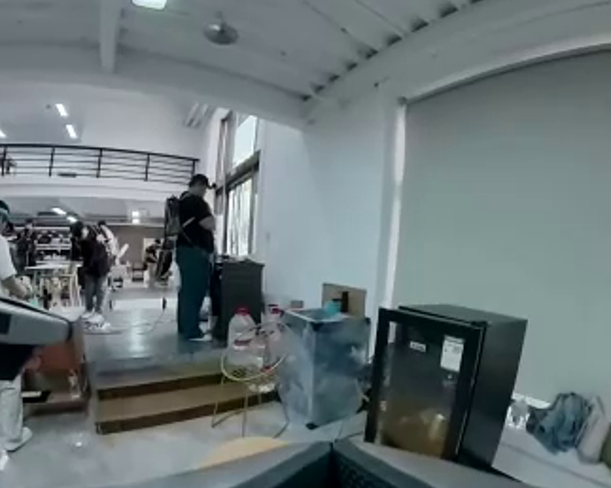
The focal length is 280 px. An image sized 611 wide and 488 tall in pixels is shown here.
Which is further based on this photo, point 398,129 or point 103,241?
point 103,241

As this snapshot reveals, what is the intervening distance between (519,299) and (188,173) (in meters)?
6.72

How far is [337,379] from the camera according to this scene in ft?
6.24

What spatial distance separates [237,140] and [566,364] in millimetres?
6191

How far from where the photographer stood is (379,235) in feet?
7.09

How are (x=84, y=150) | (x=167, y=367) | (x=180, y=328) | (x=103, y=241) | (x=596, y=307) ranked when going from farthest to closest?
(x=84, y=150), (x=103, y=241), (x=180, y=328), (x=167, y=367), (x=596, y=307)

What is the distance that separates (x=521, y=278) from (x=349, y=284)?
4.400 feet

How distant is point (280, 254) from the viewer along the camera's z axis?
137.39 inches

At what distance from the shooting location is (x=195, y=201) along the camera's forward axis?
10.507 ft

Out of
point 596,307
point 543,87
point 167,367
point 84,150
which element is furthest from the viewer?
point 84,150

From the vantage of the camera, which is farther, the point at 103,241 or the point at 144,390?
the point at 103,241

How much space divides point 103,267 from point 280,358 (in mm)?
3136

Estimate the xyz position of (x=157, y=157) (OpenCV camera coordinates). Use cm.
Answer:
(-329.8, -201.0, 619.0)

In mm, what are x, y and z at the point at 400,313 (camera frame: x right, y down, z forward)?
(333, 237, 944)

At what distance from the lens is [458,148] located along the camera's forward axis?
6.009ft

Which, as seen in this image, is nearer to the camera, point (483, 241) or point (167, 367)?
point (483, 241)

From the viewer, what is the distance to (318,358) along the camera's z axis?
1.83m

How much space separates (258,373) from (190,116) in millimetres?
6066

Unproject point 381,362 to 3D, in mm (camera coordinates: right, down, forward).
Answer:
(283, 438, 977)

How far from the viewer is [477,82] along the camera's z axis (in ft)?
5.66

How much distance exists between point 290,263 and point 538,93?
2726mm

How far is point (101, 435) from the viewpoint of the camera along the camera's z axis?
1461 millimetres

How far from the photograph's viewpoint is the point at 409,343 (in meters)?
0.90
